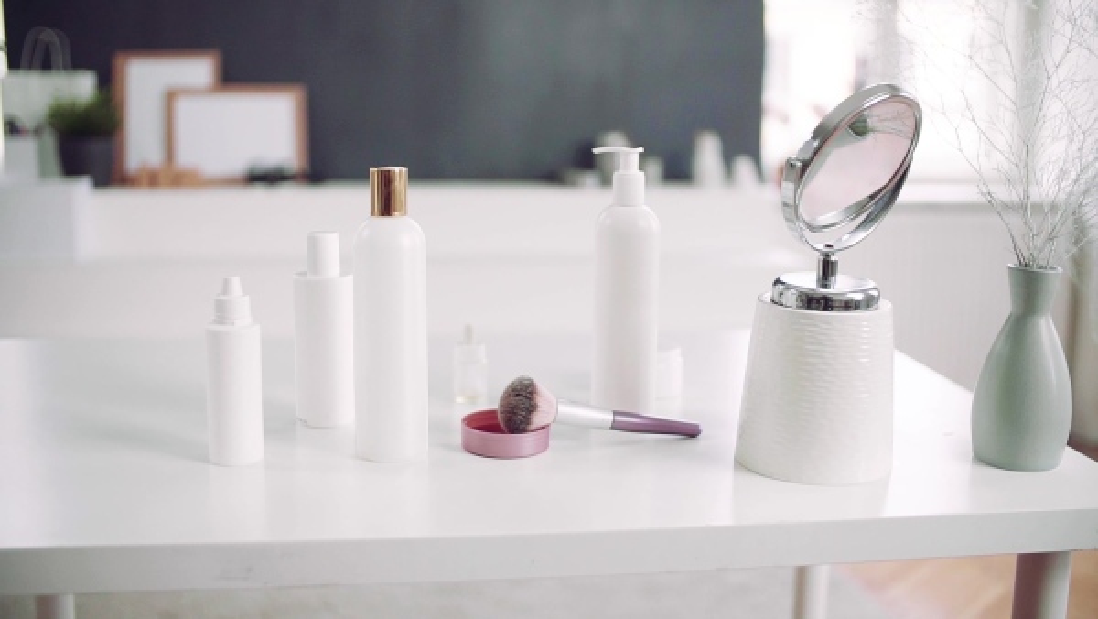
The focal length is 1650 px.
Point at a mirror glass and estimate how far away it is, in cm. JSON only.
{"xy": [857, 163], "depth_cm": 111.8}
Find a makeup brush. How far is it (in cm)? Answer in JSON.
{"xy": [551, 409], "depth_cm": 116.6}
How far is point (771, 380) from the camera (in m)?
1.12
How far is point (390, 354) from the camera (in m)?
1.12
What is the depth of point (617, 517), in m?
1.06
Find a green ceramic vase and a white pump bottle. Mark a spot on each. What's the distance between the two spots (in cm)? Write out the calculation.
Green ceramic vase: at (1023, 381), depth ≈ 114.6 cm
White pump bottle: at (626, 293), depth ≈ 125.3 cm
Gap in the image plane ≈ 27.9 cm
Depth gap = 125.3 - 114.6 = 10.7 cm
Total distance = sqrt(gap in the image plane^2 + depth gap^2) = sqrt(27.9^2 + 10.7^2) = 29.9 cm
